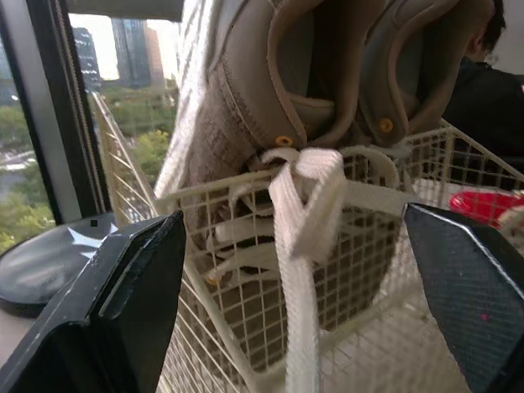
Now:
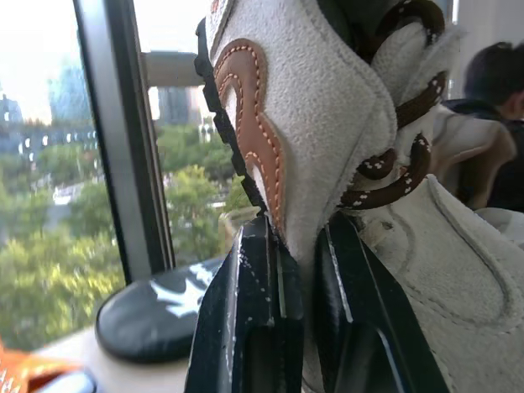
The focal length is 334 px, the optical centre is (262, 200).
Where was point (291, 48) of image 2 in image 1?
moved
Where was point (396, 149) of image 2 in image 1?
on the gripper
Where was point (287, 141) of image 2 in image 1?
moved
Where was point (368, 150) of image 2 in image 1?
moved
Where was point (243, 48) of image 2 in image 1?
moved
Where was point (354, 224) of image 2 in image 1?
on the gripper
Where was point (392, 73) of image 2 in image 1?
moved
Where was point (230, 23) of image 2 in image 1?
moved
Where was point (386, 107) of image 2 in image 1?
moved
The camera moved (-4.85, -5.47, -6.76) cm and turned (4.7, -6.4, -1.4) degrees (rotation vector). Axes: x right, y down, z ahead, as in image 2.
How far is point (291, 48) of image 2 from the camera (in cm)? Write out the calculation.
In image 1: it moved, so can't triangulate
Estimated depth ≈ 7.3 cm
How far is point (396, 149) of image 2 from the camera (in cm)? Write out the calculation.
In image 1: it moves with the camera, so can't triangulate
Estimated depth ≈ 8.1 cm
